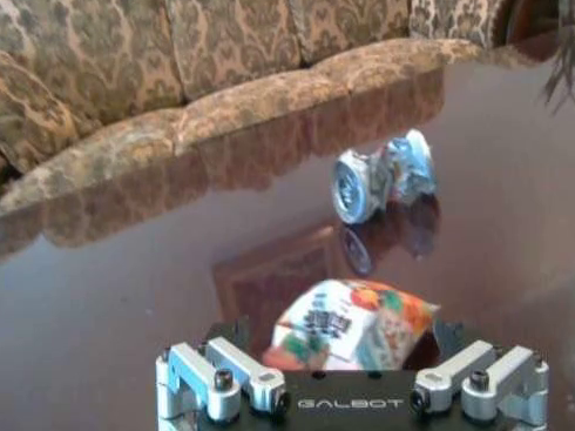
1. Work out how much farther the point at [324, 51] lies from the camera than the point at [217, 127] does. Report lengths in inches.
by 20.0 inches
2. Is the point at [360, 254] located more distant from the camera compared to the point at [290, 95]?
No
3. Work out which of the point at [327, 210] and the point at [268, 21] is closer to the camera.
The point at [327, 210] is nearer the lens.
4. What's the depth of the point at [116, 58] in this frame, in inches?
Depth: 61.7 inches.
